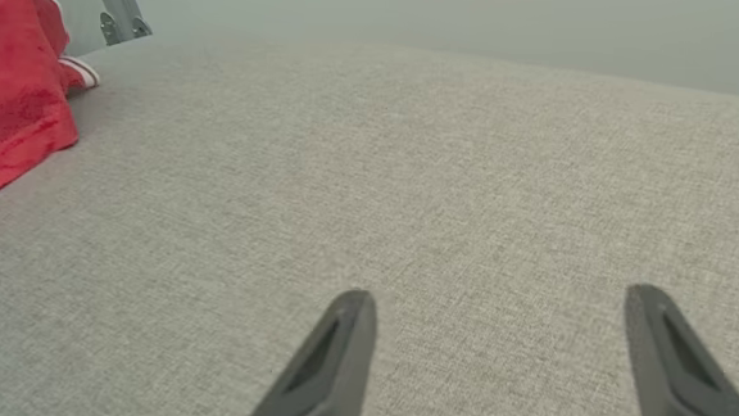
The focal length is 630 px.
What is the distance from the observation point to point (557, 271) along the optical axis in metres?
0.218

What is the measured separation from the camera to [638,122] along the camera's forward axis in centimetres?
31.0

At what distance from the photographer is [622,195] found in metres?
0.251

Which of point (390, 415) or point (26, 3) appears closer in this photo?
point (390, 415)

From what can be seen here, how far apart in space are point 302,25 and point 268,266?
2.307 ft

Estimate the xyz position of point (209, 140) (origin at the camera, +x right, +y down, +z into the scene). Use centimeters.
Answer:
(-8.1, -3.4, 35.2)

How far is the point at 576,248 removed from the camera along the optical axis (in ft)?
0.742

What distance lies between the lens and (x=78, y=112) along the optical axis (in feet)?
1.378

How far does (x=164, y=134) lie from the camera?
14.56 inches

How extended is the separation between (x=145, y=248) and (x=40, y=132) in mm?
134

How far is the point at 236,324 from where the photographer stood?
0.228 metres

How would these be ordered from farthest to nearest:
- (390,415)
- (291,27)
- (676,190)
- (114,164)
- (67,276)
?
(291,27), (114,164), (67,276), (676,190), (390,415)

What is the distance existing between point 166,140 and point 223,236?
11.0cm

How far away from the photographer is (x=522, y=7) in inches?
27.51

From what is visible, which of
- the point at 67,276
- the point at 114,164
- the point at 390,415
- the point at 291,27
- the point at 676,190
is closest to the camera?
the point at 390,415

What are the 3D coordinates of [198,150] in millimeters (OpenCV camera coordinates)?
(-85, -28, 343)

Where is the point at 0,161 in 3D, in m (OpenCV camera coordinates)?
(-0.184, -0.022, 0.353)

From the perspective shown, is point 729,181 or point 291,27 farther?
point 291,27

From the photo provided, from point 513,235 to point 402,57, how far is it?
232mm

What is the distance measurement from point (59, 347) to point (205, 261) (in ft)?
0.189

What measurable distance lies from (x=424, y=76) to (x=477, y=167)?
0.429ft

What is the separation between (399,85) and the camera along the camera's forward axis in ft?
1.279

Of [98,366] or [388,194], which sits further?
[388,194]
